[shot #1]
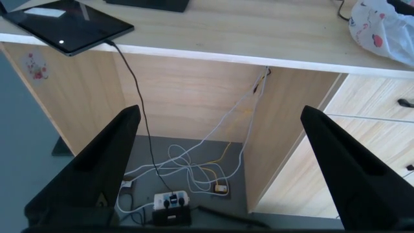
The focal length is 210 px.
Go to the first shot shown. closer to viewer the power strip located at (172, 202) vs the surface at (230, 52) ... The surface at (230, 52).
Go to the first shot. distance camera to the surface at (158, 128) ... 138.3 cm.
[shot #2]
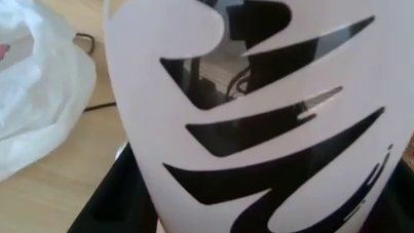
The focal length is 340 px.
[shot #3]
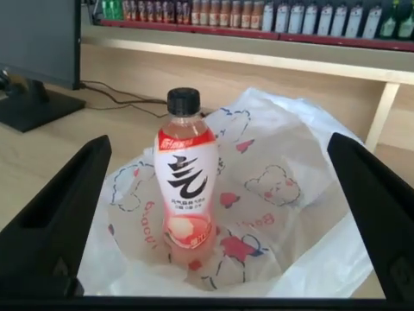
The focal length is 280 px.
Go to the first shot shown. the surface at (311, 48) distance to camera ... 49.6 cm.
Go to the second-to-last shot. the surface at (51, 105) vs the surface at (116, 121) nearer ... The surface at (51, 105).
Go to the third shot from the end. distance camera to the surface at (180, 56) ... 44.1 cm.
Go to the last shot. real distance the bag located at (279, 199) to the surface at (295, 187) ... 2.9 cm.
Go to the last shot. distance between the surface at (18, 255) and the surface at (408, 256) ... 9.9 cm.
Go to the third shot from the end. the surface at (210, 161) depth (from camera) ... 136.3 cm.
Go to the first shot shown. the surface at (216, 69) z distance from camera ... 103.7 cm.
